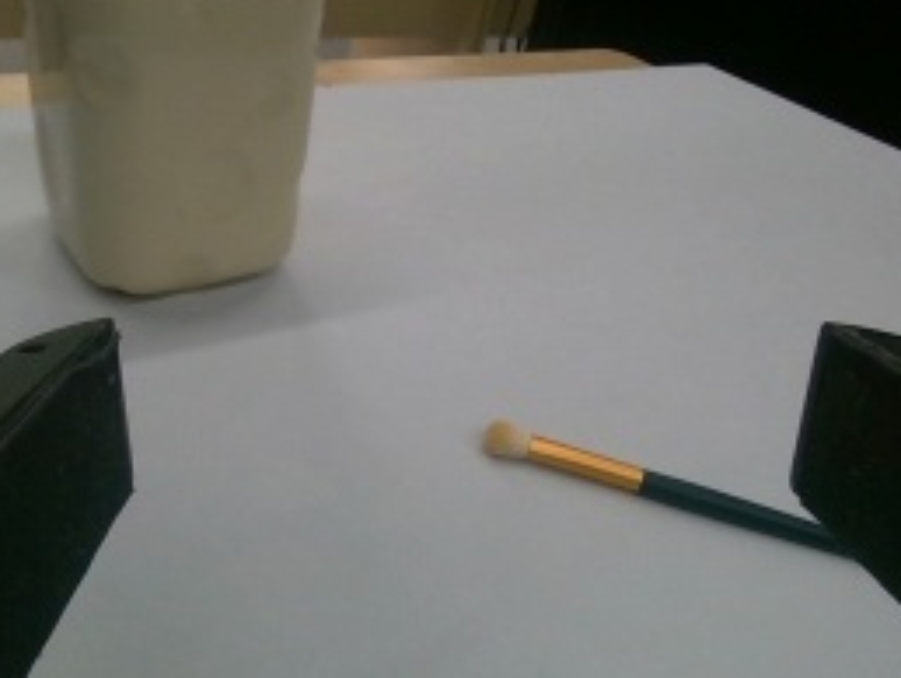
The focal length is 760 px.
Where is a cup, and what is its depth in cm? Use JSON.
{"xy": [176, 12], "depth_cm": 21.1}
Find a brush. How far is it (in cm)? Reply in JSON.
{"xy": [511, 442], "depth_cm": 23.6}
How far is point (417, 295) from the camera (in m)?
0.306
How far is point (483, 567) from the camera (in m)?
0.204
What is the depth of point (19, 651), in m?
0.070
